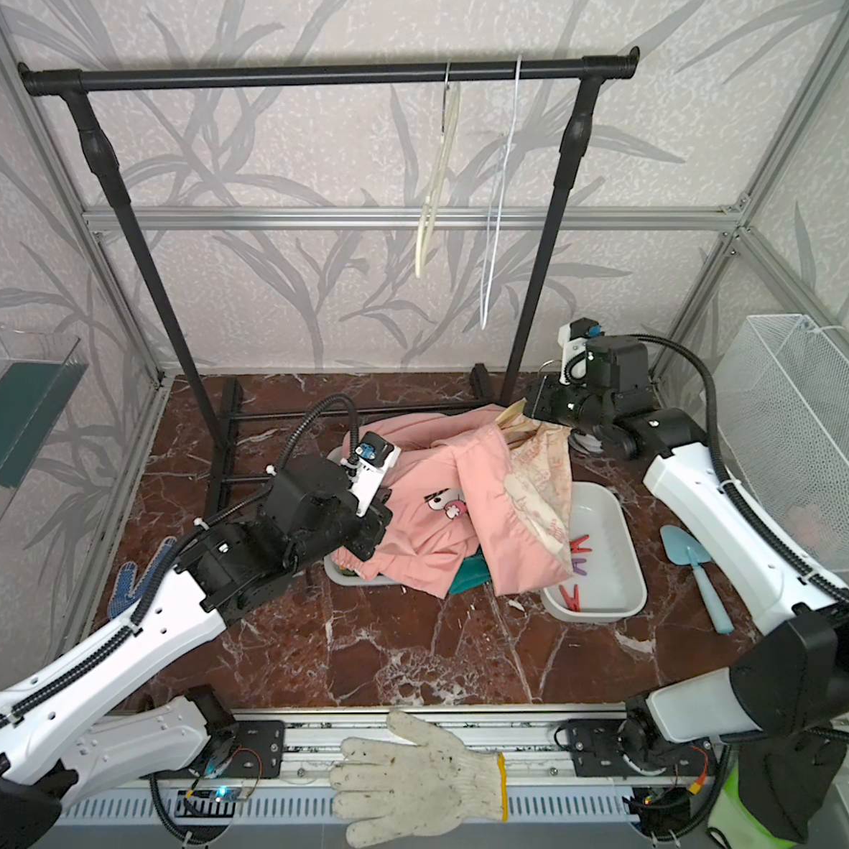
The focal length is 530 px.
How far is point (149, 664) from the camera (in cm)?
44.7
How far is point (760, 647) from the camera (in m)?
0.440
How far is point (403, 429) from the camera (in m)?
0.914
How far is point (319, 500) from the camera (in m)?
0.504
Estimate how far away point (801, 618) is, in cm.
41.9
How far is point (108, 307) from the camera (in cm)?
107.9
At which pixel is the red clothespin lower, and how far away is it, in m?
(571, 601), 0.882 m
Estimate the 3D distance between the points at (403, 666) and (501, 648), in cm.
16.0
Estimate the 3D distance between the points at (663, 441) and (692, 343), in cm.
74.4
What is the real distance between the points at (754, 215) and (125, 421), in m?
1.299
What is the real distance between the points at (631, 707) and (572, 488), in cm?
35.1
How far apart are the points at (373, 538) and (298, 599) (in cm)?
36.0
